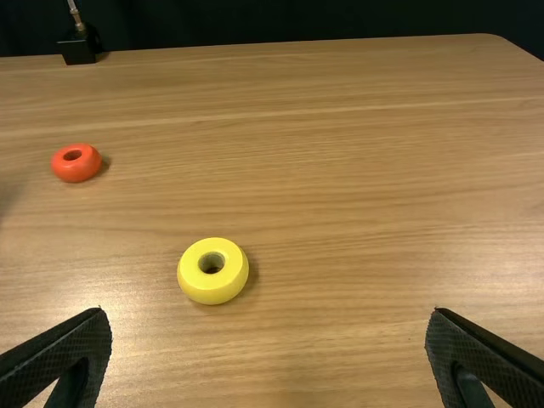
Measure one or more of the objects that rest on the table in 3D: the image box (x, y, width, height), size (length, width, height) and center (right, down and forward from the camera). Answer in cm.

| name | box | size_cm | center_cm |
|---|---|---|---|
| yellow ring | [177, 237, 72, 68] | [4.5, 4.4, 2.3] | [-3.9, 4.9, 22.8] |

